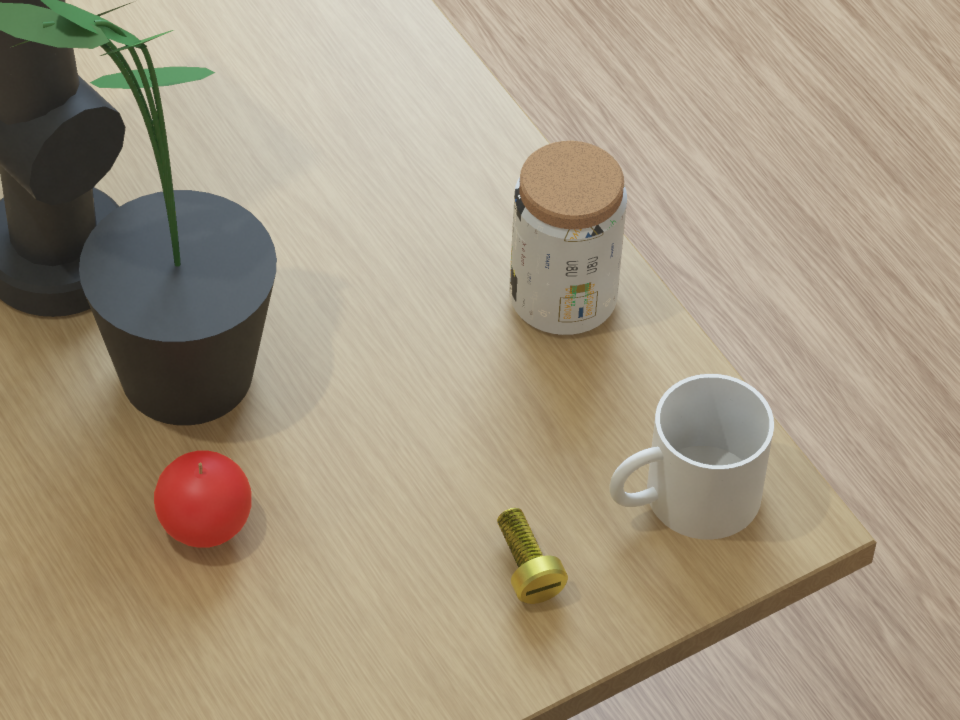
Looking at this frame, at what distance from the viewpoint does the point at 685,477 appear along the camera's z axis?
2.112 meters

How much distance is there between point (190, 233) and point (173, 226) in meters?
0.054

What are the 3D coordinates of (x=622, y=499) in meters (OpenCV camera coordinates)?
(0.100, 0.098, 2.138)

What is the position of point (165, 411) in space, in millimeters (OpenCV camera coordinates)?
(-226, 37, 2195)

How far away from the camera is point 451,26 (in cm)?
246.4

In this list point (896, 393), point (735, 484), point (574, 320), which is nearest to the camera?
point (735, 484)

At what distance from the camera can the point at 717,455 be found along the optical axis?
2.203 metres

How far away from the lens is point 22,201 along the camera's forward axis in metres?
2.202

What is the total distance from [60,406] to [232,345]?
164 millimetres

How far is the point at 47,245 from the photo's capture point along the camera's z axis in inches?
88.03

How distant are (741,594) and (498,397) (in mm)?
239

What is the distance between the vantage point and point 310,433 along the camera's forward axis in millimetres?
2210

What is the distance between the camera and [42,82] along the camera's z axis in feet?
6.889

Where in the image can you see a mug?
[704, 457]

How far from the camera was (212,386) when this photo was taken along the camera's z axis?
85.39 inches

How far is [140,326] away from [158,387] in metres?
0.070

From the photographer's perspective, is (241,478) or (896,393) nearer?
(241,478)

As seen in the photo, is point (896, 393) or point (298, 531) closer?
point (298, 531)
